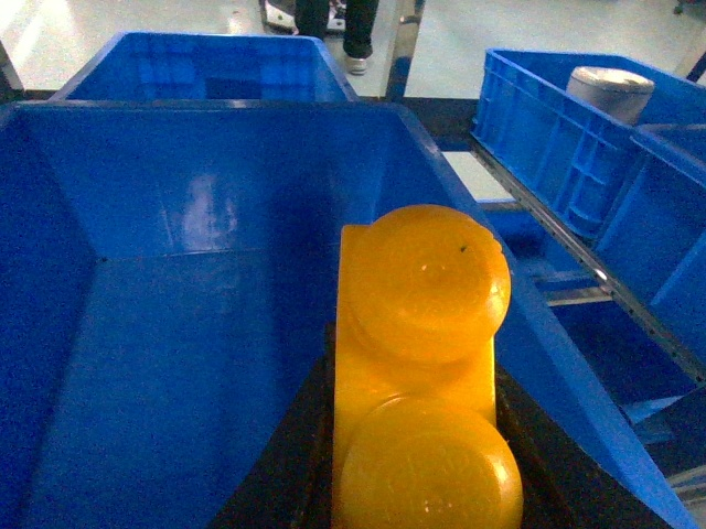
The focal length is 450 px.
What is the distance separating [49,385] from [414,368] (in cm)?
39.2

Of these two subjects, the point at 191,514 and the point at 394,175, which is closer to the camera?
the point at 191,514

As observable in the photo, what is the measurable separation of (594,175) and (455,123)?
376 millimetres

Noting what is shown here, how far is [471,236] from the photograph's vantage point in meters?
0.073

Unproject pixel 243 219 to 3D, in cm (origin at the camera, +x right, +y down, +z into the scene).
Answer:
(-13.5, -6.1, 48.9)

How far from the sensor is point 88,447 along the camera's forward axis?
341 millimetres

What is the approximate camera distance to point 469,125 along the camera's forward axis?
912 millimetres

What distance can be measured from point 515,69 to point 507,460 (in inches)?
32.00

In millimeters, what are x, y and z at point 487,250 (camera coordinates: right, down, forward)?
(19, -4, 72)

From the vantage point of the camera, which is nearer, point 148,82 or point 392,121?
point 392,121

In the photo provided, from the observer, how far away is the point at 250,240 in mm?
507

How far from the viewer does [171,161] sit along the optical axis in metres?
0.431

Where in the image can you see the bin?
(188, 288)

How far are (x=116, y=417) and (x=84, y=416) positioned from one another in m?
0.025

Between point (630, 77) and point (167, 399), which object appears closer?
point (167, 399)

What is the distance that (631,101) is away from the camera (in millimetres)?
770

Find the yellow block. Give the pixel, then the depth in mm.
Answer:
(419, 364), 75 mm

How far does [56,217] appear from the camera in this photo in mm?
404

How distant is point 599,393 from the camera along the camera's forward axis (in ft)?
0.708
